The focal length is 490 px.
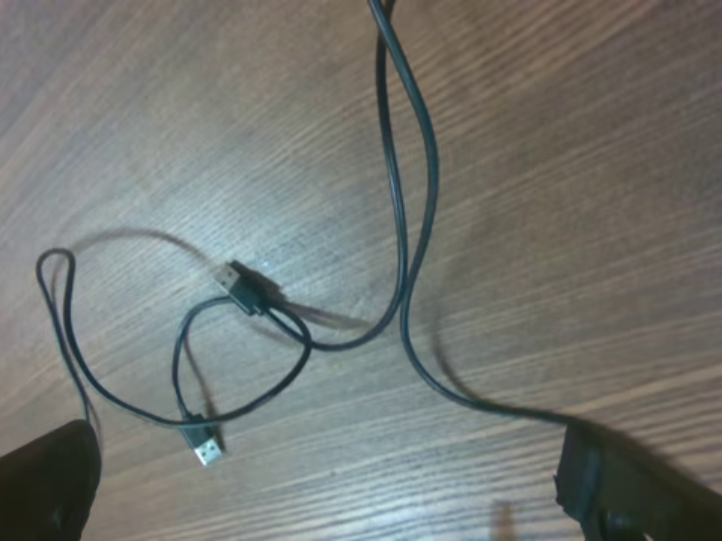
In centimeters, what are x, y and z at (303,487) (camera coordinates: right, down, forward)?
(-3.3, 12.1, 27.0)

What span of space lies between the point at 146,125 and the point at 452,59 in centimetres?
16.3

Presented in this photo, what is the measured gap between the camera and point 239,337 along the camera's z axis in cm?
26.2

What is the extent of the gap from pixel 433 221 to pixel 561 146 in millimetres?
56

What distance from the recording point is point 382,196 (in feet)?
0.697

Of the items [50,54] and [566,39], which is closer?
[566,39]

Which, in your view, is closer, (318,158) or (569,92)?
(569,92)

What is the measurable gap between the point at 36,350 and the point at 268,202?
23.7cm

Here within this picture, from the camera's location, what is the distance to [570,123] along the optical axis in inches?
7.04

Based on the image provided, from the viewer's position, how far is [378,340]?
230mm

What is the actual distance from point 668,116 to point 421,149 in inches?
3.36

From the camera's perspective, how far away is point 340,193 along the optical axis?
8.65 inches

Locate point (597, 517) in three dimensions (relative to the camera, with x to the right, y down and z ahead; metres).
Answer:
(0.041, 0.043, 0.086)

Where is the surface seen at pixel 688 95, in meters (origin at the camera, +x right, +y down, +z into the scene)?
(0.107, -0.058, 0.164)

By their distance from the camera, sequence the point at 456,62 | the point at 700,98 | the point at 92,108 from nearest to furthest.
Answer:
the point at 700,98 → the point at 456,62 → the point at 92,108

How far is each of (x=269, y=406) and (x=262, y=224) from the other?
10.1cm

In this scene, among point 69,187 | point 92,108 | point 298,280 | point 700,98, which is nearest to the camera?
point 700,98

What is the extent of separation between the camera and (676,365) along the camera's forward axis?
184 millimetres

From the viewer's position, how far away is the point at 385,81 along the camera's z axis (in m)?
0.200

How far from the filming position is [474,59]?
18.6 cm

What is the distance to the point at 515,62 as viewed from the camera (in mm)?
181

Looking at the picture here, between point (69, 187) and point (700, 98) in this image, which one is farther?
point (69, 187)

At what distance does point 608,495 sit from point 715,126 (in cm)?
13.6
